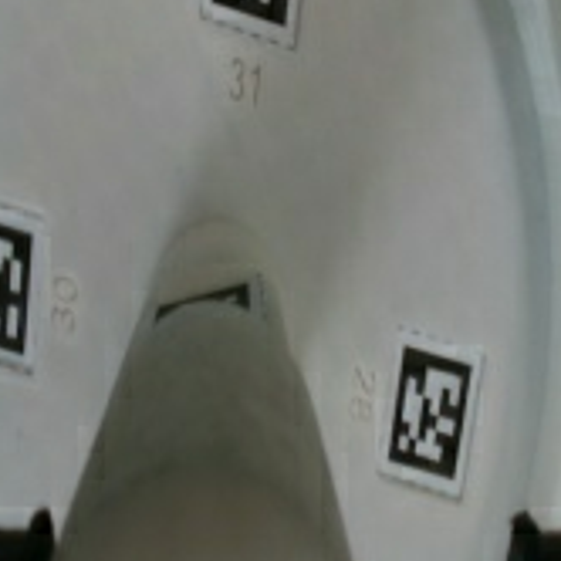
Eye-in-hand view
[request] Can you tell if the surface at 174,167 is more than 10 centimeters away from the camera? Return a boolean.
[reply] True
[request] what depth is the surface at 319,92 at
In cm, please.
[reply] ~14.2 centimeters.
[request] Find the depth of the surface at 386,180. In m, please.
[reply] ~0.146 meters.
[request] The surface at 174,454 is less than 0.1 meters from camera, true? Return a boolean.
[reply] True
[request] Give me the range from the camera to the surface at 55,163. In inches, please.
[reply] ~5.4 inches.
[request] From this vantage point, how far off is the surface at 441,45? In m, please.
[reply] ~0.143 meters.
